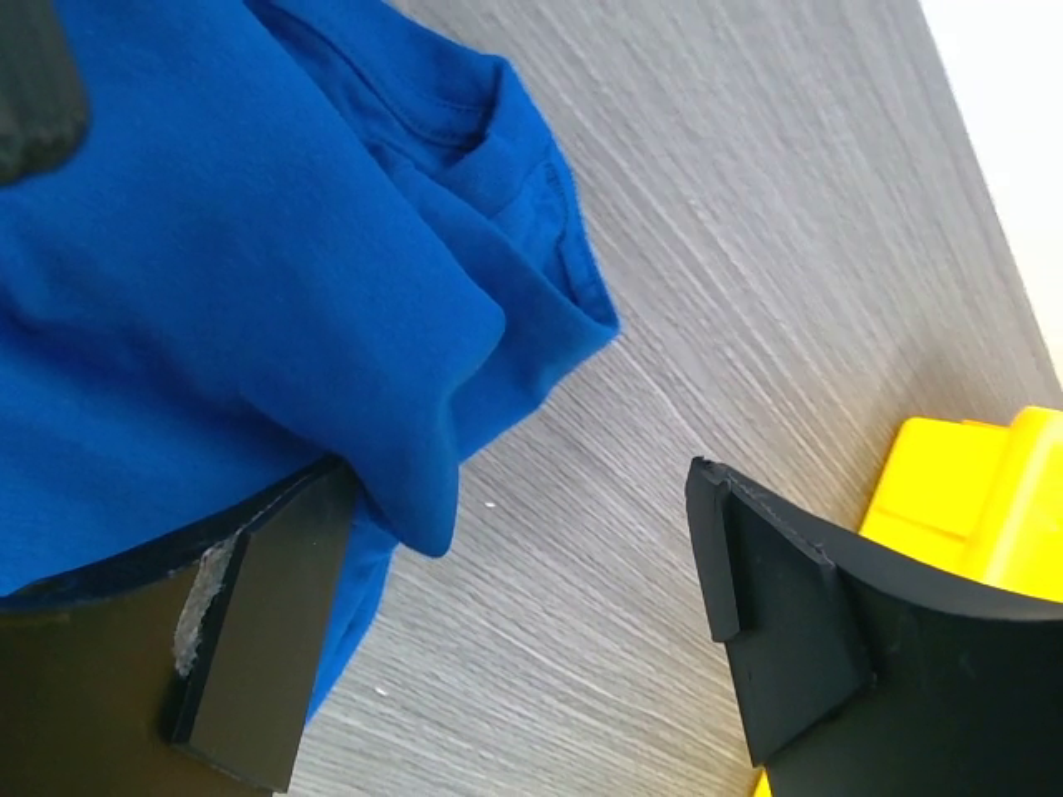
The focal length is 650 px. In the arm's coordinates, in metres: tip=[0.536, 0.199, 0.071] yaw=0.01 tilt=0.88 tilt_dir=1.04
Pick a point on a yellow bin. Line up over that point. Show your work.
Yellow bin: at (969, 493)
Spot straight below the gripper: (478, 456)
Gap right in the image ≈ 0.217 m
Gap up in the image ≈ -0.039 m
Image right, in the arm's axes = (cos(yaw), sin(yaw)) = (cos(0.01), sin(0.01)) = (1.000, 0.010)
Image up, in the arm's axes = (-sin(yaw), cos(yaw)) = (-0.010, 1.000)
Move = gap right * image right + gap up * image up = 0.217 * (1.000, 0.010) + (-0.039) * (-0.010, 1.000) = (0.217, -0.037) m
Goal = tip + move = (0.536, 0.199) + (0.217, -0.037) = (0.753, 0.162) m
Length of the move = sqrt(0.217^2 + (-0.037)^2) = 0.220 m
Lined up already (within 0.02 m)? 0.220 >= 0.02, so no
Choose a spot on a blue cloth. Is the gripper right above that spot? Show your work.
Blue cloth: at (308, 244)
Spot straight below the gripper: (478, 456)
Gap right in the image ≈ -0.046 m
Gap up in the image ≈ 0.049 m
Image right, in the arm's axes = (cos(yaw), sin(yaw)) = (cos(0.01), sin(0.01)) = (1.000, 0.010)
Image up, in the arm's axes = (-sin(yaw), cos(yaw)) = (-0.010, 1.000)
Move = gap right * image right + gap up * image up = -0.046 * (1.000, 0.010) + 0.049 * (-0.010, 1.000) = (-0.046, 0.049) m
Goal = tip + move = (0.536, 0.199) + (-0.046, 0.049) = (0.490, 0.248) m
Length of the move = sqrt((-0.046)^2 + 0.049^2) = 0.067 m
Lined up (within 0.02 m)? 0.067 >= 0.02, so no
